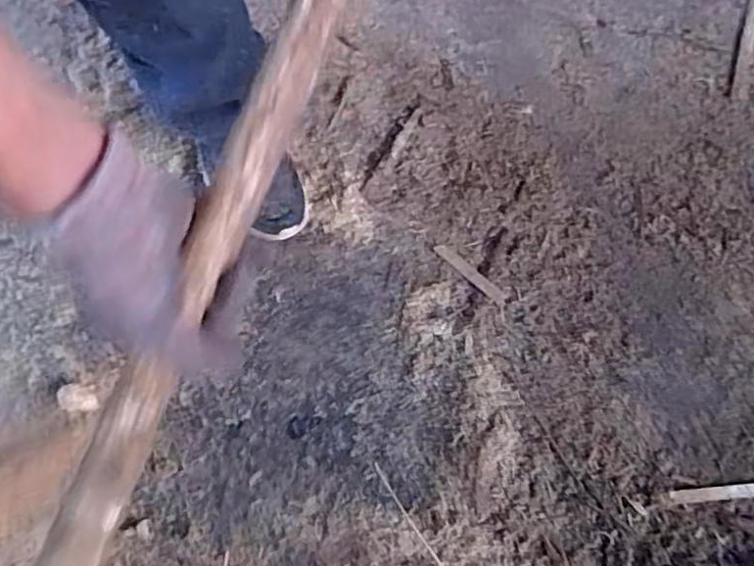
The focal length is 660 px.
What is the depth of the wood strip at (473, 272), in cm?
80.0
